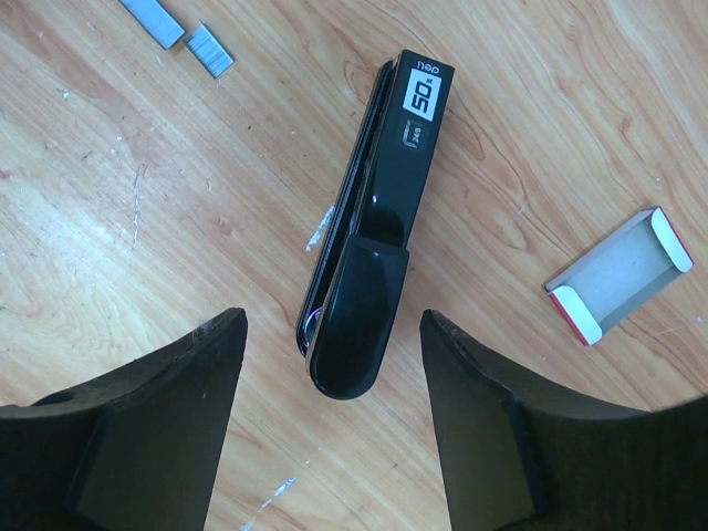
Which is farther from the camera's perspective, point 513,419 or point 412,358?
point 412,358

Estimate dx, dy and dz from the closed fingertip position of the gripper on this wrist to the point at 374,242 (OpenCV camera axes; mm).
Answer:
(15, -27, 15)

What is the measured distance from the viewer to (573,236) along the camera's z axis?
8.96 inches

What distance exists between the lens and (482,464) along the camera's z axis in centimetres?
8.3

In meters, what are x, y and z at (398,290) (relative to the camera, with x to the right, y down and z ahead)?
(0.018, 0.011, 0.166)

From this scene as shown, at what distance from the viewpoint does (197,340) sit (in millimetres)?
111

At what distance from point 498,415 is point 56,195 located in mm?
218

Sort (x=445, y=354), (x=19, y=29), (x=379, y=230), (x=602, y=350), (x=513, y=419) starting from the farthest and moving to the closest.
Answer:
(x=602, y=350) → (x=19, y=29) → (x=379, y=230) → (x=445, y=354) → (x=513, y=419)

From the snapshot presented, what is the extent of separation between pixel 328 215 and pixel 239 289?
0.191 feet

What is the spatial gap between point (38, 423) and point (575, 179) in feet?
0.79

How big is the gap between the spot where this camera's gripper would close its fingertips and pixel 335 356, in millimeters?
20

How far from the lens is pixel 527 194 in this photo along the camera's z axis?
222 millimetres

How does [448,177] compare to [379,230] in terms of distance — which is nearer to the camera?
[379,230]

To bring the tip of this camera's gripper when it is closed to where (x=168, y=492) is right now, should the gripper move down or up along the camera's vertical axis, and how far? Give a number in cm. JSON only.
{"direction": "down", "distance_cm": 2.8}

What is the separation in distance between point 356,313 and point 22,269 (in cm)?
16.9

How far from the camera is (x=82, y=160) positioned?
0.20 metres

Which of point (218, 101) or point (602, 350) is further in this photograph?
point (602, 350)

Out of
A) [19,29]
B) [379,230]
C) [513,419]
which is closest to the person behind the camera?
[513,419]

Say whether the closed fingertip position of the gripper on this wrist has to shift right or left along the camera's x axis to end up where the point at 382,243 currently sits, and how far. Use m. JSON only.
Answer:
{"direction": "right", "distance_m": 0.018}

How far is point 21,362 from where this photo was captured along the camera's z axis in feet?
0.70

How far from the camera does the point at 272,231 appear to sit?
21.4 cm

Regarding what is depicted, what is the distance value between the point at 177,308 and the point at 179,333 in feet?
0.04

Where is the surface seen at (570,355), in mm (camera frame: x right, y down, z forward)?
(122, 52, 238)

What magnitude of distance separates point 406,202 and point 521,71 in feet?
0.34

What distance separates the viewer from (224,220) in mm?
212

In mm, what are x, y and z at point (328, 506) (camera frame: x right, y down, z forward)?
(-13, 136, 239)

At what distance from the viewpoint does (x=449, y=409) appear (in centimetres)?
11.0
